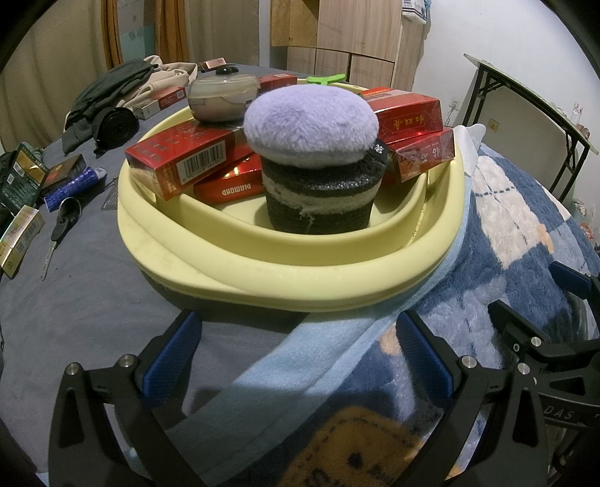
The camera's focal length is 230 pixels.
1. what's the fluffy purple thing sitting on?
it's sitting on top of a dark roll-shaped thing with a lighter band around it.
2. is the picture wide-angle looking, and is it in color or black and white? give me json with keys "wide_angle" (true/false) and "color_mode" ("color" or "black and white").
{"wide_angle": true, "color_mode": "color"}
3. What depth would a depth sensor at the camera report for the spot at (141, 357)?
~6.3 centimetres
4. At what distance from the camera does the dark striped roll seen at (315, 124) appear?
~7.8 centimetres
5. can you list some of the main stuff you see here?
there's a yellow basin, red boxes, a fluffy purple thing, a lidded pot, a key, some clothes, a patterned blanket, a table and a wooden cabinet.
